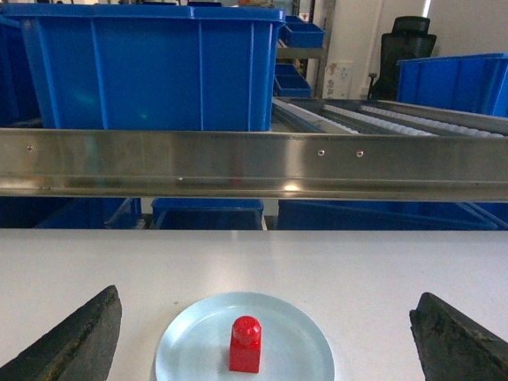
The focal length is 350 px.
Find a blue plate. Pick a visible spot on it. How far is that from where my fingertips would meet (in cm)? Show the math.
Where the fingertips would meet: pixel (266, 298), depth ≈ 10.1 cm
Blue plate: pixel (194, 354), depth ≈ 37.5 cm
Forward = object depth - fingertip depth = 37.5 - 10.1 = 27.4 cm
Right of the fingertips ≈ -5.3 cm
Down from the fingertips ≈ 12.4 cm
Straight-line distance = sqrt(forward^2 + right^2 + down^2) = sqrt(27.4^2 + (-5.3)^2 + 12.4^2) = 30.5 cm
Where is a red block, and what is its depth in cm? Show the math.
Pixel: (246, 343)
Opposite edges: (231, 342), (261, 345)
Size in pixels = sqrt((261 - 231)^2 + (345 - 342)^2) = 30 px
Physical size ≈ 3.0 cm
Depth = focal length * physical size / size in pixels = 350 * 3.0 / 30 = 35.0 cm
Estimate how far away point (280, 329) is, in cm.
41.2
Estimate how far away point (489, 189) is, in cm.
54.6
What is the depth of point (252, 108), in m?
0.48
